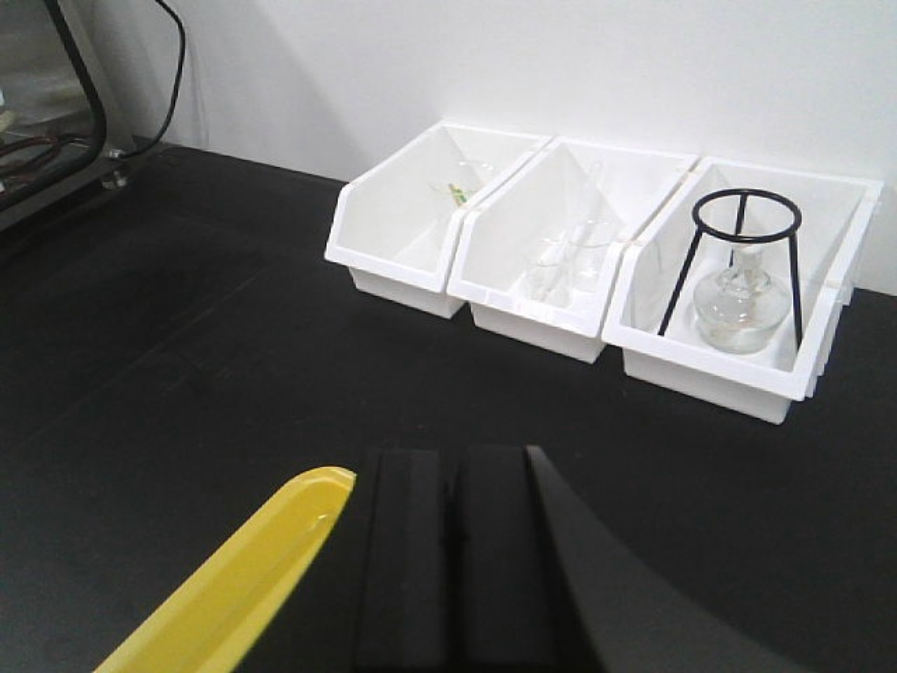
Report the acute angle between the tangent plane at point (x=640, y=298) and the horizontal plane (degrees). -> 82
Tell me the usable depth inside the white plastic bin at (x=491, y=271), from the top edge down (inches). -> 4
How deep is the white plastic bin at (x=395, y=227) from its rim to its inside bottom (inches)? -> 4
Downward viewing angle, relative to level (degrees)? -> 39
